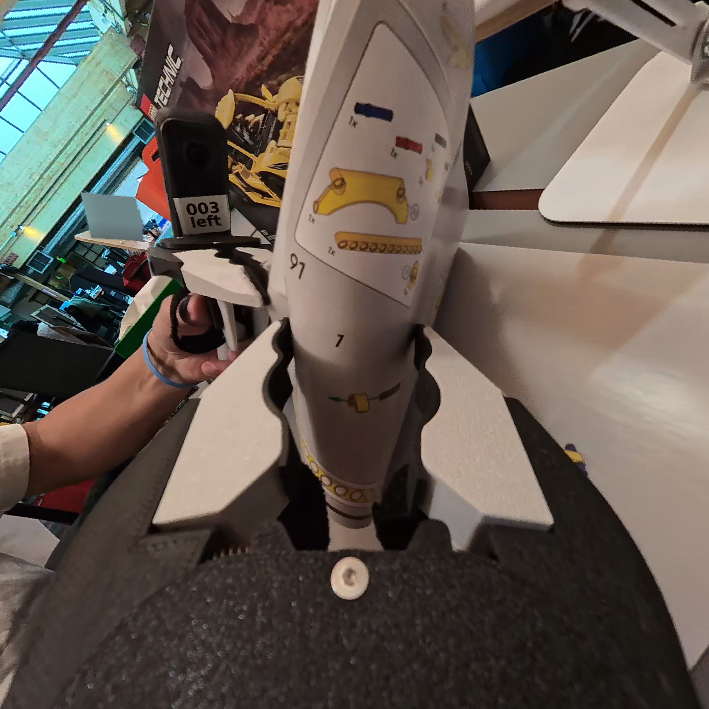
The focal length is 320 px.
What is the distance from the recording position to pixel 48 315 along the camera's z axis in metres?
3.213

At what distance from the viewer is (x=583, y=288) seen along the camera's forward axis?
0.572 feet

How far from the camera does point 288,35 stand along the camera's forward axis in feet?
0.783

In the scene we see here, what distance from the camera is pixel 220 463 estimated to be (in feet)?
0.236

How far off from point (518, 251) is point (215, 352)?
255 millimetres

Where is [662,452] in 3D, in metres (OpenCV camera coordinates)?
(0.118, 0.037, 0.120)

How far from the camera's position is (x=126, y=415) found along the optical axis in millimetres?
366

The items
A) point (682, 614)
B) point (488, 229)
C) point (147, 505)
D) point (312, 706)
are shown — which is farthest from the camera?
point (488, 229)

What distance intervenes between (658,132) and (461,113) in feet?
0.616

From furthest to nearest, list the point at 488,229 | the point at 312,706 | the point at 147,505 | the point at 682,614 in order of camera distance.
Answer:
the point at 488,229 → the point at 682,614 → the point at 147,505 → the point at 312,706

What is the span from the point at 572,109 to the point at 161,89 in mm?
432

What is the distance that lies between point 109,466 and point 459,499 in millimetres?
476

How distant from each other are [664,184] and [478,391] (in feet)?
0.626

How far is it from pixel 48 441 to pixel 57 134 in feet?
23.483

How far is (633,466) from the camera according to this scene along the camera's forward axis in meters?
0.123

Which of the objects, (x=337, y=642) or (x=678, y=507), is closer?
(x=337, y=642)

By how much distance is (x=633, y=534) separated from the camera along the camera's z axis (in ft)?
0.371

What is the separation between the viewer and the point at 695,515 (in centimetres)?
10.6

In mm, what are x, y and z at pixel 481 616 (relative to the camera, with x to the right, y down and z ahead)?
(18, 38, 45)

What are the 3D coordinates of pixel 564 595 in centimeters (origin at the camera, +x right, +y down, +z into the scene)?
(3.4, 3.9, 5.0)

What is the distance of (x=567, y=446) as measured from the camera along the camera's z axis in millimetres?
140

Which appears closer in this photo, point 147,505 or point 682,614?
point 147,505

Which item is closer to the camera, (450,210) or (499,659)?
(499,659)
